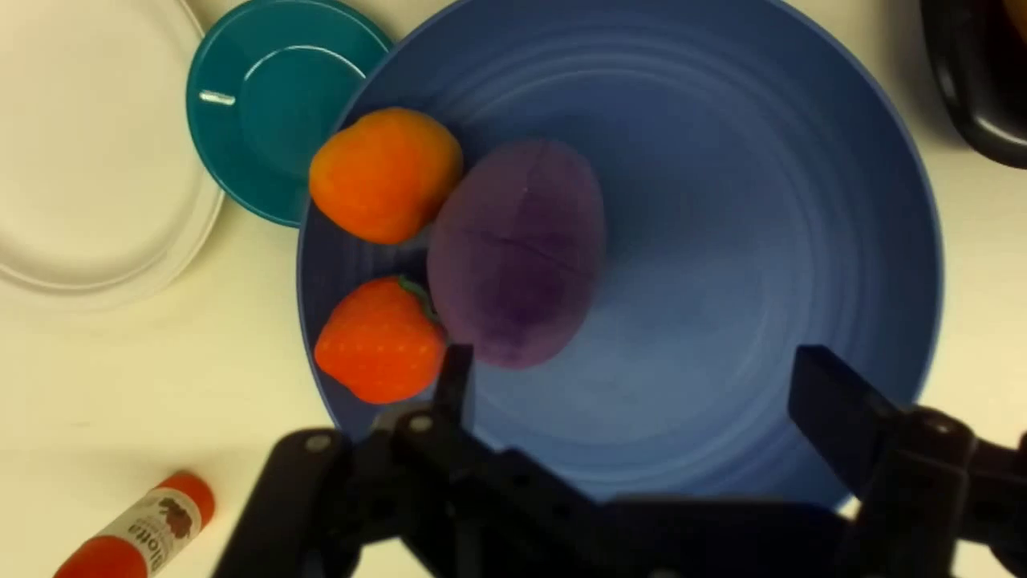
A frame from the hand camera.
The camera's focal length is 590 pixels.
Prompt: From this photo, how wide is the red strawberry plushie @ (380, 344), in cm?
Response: I'd put it at 5.0 cm.

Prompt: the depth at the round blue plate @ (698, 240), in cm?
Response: About 25.6 cm from the camera.

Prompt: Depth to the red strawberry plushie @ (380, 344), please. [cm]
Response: It's about 23.3 cm away.

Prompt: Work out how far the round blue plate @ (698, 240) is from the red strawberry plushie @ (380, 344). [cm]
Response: Around 14.2 cm.

